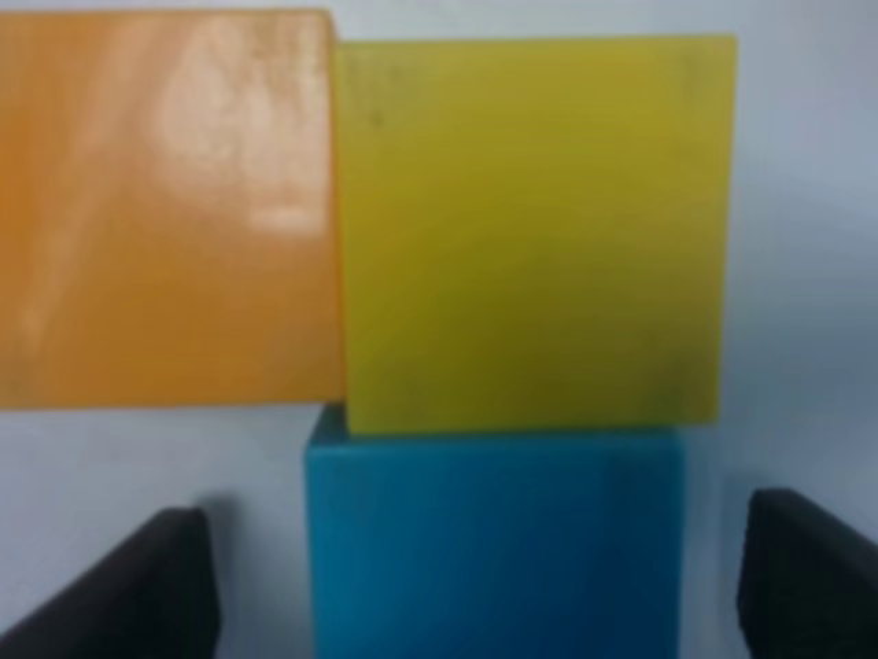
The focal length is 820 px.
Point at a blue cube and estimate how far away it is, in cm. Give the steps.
Pixel: (494, 542)
Opposite edges: (309, 535), (681, 535)
Size in pixels = 681 - 309 = 372 px
Real size: about 4.2 cm
Depth = focal length * real size / size in pixels = 820 * 4.2 / 372 = 9.3 cm
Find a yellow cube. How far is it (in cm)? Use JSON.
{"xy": [535, 234], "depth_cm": 9.0}
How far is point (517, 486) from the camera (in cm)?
9.4
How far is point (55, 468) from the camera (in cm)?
12.0
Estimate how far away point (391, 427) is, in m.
0.09
